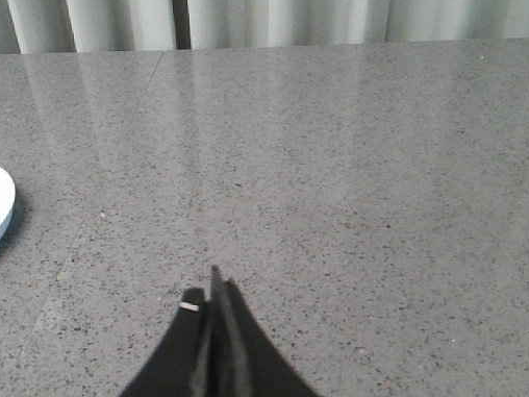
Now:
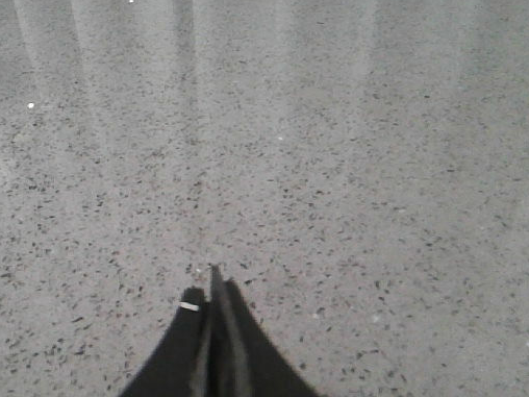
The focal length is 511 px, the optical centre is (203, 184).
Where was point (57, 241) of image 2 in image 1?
[101, 384]
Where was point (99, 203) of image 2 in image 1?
[130, 345]
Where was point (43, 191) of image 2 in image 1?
[85, 332]
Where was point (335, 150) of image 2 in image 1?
[313, 286]
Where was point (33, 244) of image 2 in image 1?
[84, 387]
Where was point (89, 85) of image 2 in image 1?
[112, 214]
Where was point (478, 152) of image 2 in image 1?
[424, 288]
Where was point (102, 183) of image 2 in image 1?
[131, 324]
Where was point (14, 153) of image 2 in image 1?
[59, 293]
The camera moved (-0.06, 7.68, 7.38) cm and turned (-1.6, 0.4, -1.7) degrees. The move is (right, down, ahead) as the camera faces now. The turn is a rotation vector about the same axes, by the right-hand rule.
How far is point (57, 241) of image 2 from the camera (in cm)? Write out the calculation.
Same point in image 1: (101, 384)
Lens distortion: small
Corrected for the turn = (101, 384) rotated by (1.6, -0.4, 1.7) degrees = (93, 365)
Disparity in y = 365 − 241 = 124 px
Pixels from centre = 365 − 184 = 181 px
Depth = (focal length × move down − pixels from centre × move ahead) / disparity = (511 × 7.68 − 181 × 7.38) / 124 = (3924.48 − 1335.78) / 124 = 2588.7 / 124 = 20.9 cm
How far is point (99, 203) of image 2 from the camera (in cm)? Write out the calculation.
Same point in image 1: (130, 345)
Lens distortion: small
Corrected for the turn = (130, 345) rotated by (1.6, -0.4, 1.7) degrees = (122, 327)
Disparity in y = 327 − 203 = 124 px
Pixels from centre = 327 − 184 = 143 px
Depth = (focal length × move down − pixels from centre × move ahead) / disparity = (511 × 7.68 − 143 × 7.38) / 124 = (3924.48 − 1055.34) / 124 = 2869.14 / 124 = 23.1 cm
